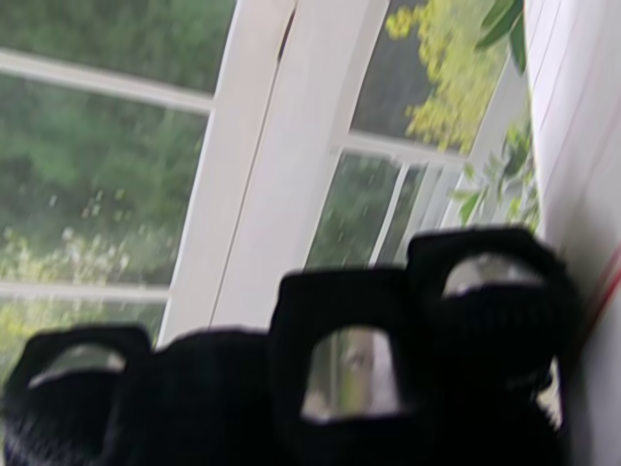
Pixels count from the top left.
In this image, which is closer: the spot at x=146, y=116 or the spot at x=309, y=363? The spot at x=309, y=363
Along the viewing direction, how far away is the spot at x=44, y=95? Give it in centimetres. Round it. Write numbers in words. Thirty-eight centimetres
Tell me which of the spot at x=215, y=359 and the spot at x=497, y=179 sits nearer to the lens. The spot at x=215, y=359
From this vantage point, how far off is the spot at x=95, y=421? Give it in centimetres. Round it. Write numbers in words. Nine centimetres
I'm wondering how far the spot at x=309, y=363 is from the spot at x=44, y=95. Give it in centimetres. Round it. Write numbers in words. Thirty-seven centimetres
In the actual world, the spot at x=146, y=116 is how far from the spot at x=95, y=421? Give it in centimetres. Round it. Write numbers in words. Thirty-six centimetres
